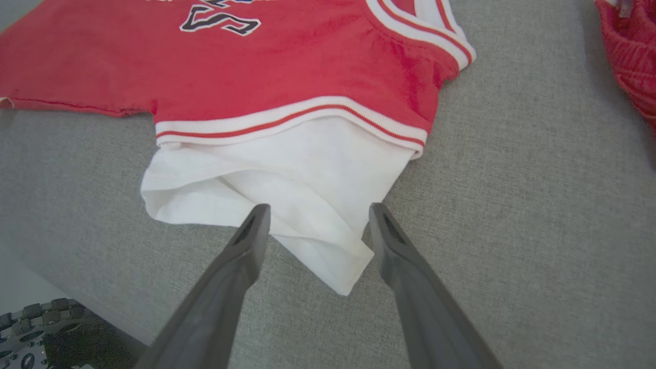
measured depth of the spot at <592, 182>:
13 centimeters
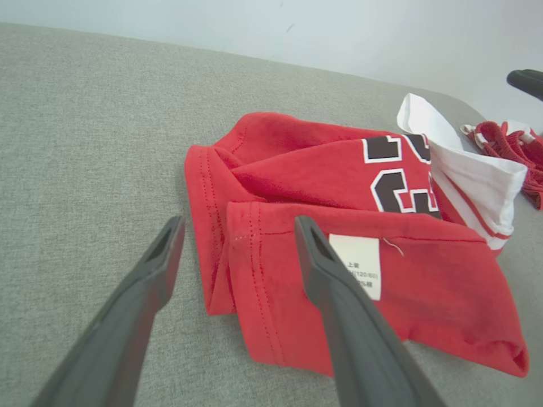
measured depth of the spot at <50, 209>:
15 centimeters
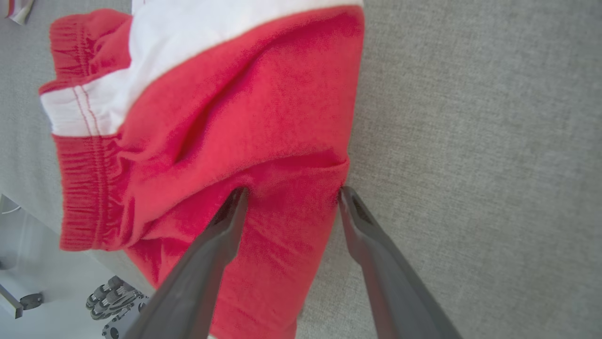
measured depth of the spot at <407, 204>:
10 centimeters
